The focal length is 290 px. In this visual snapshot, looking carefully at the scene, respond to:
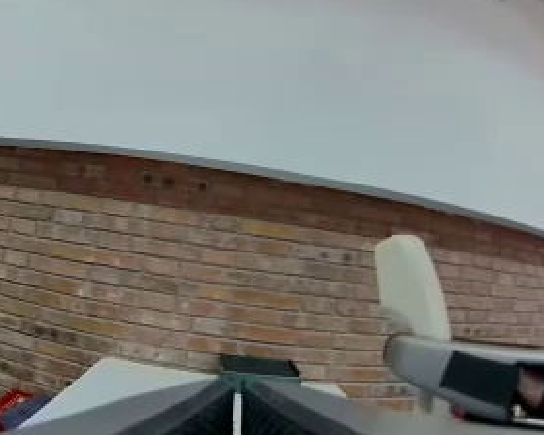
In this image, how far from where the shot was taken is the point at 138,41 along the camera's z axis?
2.891 ft

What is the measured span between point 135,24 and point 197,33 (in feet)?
0.78

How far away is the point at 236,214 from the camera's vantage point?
0.99 m

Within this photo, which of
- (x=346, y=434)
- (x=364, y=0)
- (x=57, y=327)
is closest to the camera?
(x=346, y=434)

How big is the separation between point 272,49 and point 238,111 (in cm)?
27.9

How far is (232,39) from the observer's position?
933 mm

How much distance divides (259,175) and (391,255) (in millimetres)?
799

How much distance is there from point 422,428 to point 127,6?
1324 mm

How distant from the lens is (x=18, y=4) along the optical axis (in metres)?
0.83

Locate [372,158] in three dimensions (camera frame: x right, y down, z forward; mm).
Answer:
(332, -197, 952)

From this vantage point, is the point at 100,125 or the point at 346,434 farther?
the point at 100,125

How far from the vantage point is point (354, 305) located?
1.02 m

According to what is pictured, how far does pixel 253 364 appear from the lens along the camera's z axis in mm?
862

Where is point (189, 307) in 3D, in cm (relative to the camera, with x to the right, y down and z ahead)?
(-27.1, 30.0, 91.5)

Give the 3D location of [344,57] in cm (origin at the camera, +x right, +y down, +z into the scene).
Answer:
(27.0, -57.7, 99.0)

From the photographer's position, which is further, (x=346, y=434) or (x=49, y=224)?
(x=49, y=224)

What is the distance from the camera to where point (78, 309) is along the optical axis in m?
0.84

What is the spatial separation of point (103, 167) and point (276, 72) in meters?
0.69

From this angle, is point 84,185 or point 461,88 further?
point 461,88

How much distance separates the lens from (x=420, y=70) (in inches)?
40.80

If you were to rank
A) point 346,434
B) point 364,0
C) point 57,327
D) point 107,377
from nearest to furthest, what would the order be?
point 346,434 → point 107,377 → point 57,327 → point 364,0

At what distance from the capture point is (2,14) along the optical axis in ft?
2.66

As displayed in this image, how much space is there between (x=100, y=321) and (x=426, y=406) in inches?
39.47
